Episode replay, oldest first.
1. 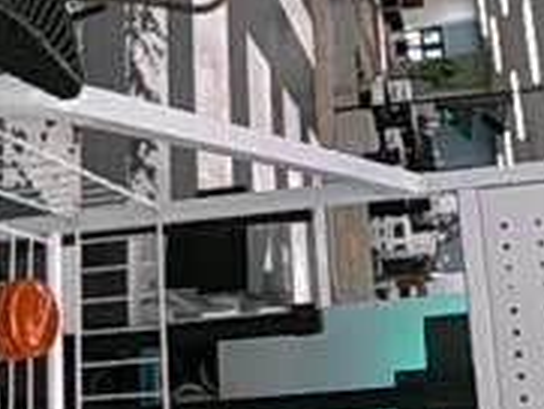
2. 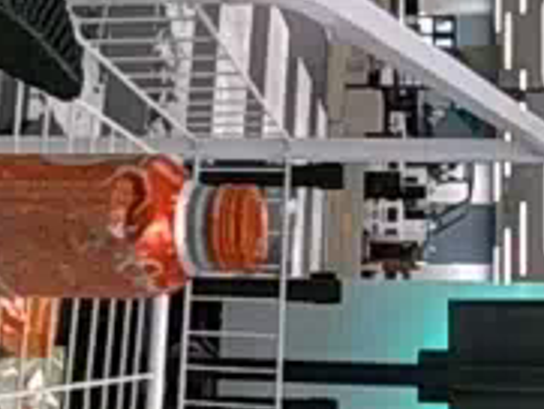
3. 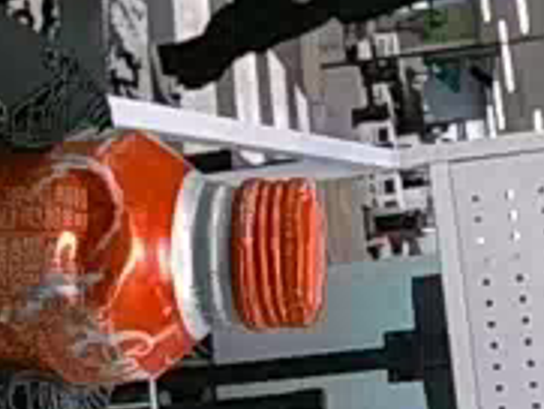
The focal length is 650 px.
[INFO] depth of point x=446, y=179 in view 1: 0.5 metres.
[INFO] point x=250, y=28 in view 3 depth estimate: 3.2 metres.
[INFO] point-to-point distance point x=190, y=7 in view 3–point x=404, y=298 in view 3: 2.3 metres.
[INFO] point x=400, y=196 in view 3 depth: 8.8 metres.
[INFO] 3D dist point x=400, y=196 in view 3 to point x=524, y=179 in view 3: 8.4 metres.
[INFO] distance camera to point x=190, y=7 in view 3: 3.8 metres.
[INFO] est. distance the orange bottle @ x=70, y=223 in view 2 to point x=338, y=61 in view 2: 7.0 metres.
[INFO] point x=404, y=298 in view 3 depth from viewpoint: 2.2 metres.
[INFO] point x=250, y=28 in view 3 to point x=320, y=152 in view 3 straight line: 2.8 metres.
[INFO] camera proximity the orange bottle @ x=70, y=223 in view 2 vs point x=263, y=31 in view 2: The orange bottle @ x=70, y=223 in view 2.
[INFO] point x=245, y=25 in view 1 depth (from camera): 4.7 metres.
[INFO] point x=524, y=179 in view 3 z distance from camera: 0.5 metres.
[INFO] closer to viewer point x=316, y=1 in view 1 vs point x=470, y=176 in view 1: Point x=470, y=176 in view 1.
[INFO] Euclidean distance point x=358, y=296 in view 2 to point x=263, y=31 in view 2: 2.6 metres.
